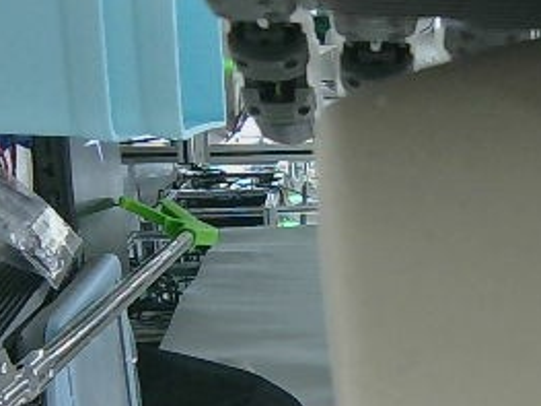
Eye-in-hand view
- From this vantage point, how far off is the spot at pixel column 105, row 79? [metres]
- roughly 0.455 metres
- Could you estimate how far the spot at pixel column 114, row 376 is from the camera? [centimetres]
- roughly 77.9 centimetres
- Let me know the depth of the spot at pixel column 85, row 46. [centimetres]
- roughly 45.3 centimetres
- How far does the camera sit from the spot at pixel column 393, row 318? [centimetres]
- roughly 11.6 centimetres
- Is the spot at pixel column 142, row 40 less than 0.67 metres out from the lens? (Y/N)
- Y
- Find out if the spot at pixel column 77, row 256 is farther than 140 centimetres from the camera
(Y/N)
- N
